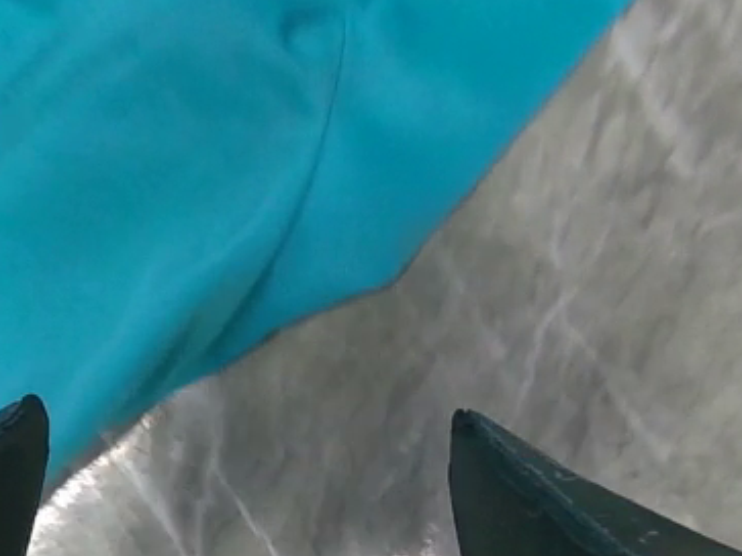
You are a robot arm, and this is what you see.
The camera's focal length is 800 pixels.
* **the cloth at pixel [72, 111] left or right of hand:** left
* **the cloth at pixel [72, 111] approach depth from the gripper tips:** 3.6 in
